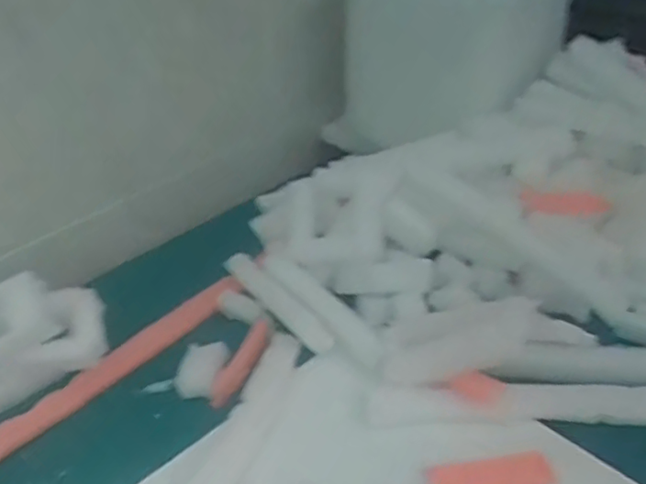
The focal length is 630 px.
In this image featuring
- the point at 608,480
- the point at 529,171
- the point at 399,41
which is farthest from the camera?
the point at 399,41

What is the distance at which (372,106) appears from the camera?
913 mm

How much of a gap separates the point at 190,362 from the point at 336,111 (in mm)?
438

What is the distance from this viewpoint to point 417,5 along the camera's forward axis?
72.1cm

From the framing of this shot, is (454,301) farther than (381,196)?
No

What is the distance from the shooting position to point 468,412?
49.9cm

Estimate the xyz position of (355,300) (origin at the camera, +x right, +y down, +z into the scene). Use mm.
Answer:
(32, 57, 620)

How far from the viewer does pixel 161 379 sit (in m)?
0.564

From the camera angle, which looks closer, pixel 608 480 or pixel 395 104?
pixel 608 480

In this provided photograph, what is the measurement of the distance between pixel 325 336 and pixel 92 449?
0.214 metres

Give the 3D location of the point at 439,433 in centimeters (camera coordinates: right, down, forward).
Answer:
(9.0, 14.8, 49.0)

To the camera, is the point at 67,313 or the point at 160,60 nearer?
the point at 67,313

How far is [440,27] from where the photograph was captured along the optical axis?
71.6 cm

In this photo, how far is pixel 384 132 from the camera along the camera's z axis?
3.216 feet

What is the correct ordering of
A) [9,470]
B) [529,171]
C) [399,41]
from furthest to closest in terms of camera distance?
1. [399,41]
2. [529,171]
3. [9,470]

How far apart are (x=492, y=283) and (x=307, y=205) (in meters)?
0.198

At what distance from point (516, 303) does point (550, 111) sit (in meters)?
0.227

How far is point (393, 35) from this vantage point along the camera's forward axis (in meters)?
0.814

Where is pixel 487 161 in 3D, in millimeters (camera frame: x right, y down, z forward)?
(189, -92, 730)

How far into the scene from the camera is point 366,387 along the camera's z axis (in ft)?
1.714

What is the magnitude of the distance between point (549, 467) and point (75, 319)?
1.334 feet

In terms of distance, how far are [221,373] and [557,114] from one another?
1.365ft

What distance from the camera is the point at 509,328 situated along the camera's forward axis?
1.758 feet
